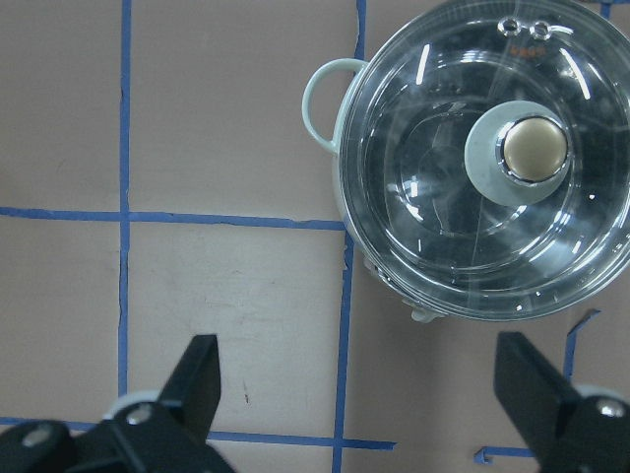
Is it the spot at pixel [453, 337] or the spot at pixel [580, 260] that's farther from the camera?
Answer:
the spot at pixel [453, 337]
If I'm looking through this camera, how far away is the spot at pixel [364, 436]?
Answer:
0.492 m
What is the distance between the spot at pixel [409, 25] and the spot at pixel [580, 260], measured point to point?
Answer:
0.220 m
